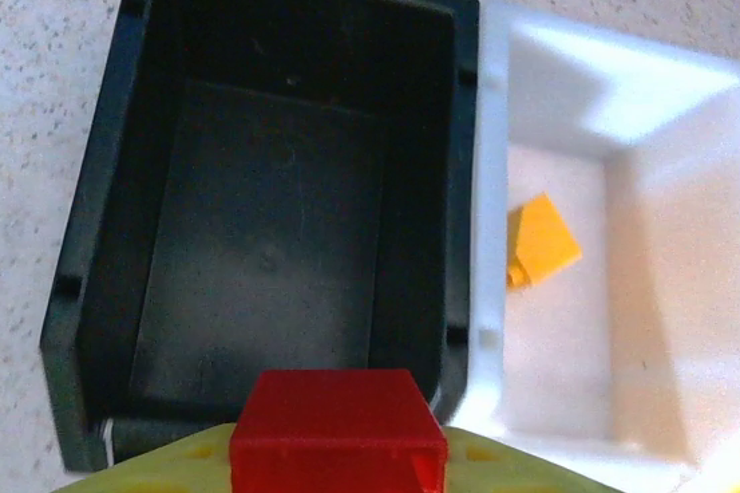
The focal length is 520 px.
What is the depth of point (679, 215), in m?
0.224
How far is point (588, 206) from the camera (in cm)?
26.8
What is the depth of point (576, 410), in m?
0.242
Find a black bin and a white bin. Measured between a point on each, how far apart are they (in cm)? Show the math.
Black bin: pixel (273, 198), depth ~ 23.6 cm
White bin: pixel (616, 369), depth ~ 24.7 cm
Offset across the image ~ 18.1 cm
Depth offset = 24.7 - 23.6 = 1.1 cm
Distance = sqrt(offset across the image**2 + depth offset**2) = sqrt(18.1**2 + 1.1**2) = 18.1 cm
